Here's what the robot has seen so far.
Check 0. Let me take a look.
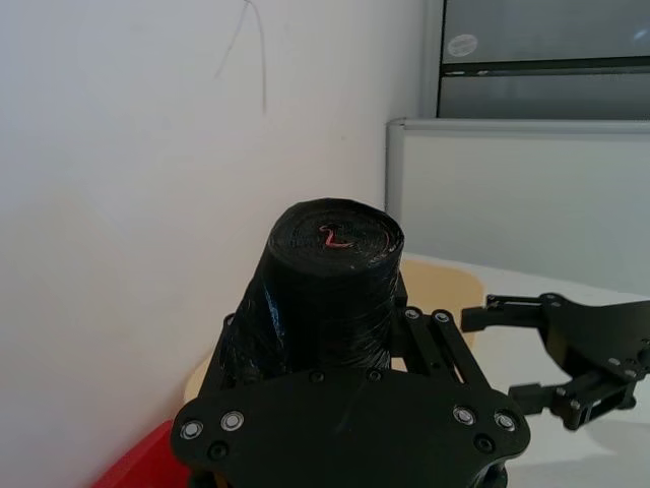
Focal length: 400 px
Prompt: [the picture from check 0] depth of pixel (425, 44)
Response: Around 106.1 centimeters.

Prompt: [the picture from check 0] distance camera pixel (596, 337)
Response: Around 25.6 centimeters.

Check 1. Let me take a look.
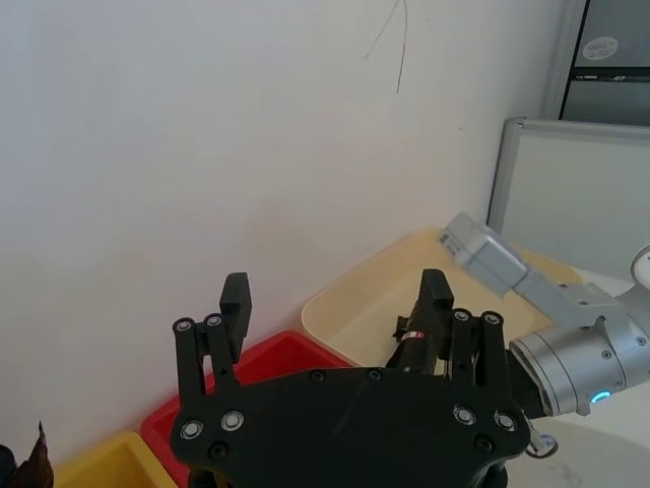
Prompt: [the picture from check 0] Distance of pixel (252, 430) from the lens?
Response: Around 11.7 centimeters.

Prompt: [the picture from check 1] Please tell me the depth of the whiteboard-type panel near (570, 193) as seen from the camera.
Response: Around 83.6 centimeters.

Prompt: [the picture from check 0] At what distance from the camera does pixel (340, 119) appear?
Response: Around 64.2 centimeters.

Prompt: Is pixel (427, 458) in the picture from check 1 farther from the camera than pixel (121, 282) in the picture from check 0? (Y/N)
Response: N.

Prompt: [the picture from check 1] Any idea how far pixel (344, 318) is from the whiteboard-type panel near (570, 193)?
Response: Around 59.5 centimeters.

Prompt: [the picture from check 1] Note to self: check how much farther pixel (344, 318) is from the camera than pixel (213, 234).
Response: Around 20.6 centimeters.

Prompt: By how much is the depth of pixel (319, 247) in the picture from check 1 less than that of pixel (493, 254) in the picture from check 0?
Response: 37.8 centimeters.

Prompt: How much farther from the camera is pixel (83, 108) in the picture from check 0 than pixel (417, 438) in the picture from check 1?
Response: 17.4 centimeters.

